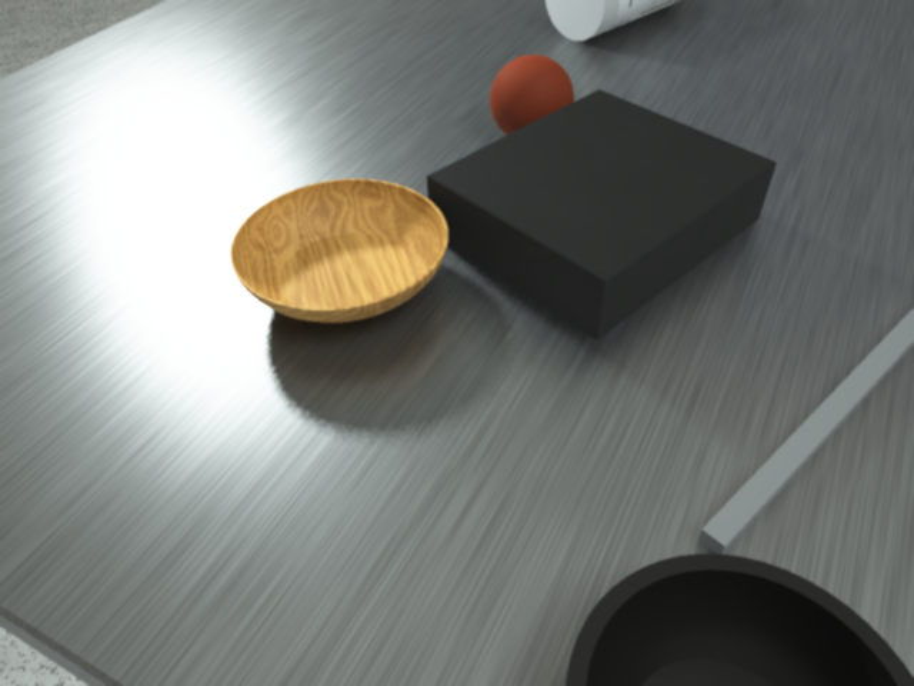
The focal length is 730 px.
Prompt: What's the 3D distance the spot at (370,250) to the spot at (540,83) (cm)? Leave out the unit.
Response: 13.3

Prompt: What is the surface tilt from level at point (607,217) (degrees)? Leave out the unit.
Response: 0

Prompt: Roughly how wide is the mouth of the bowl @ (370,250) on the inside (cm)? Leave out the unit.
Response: 9.2

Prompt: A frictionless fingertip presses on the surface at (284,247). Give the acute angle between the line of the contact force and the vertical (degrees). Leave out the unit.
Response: 36

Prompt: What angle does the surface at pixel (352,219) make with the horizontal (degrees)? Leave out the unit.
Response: 39

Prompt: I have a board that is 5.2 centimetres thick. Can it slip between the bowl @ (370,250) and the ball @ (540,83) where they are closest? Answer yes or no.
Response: Yes.

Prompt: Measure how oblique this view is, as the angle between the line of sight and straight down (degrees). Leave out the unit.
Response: 45

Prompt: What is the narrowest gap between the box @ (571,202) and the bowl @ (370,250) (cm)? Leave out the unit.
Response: 0.5

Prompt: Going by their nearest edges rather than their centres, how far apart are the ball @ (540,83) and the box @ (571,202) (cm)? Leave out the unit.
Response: 0.7

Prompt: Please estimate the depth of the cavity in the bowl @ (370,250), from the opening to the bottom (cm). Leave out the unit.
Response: 2.0

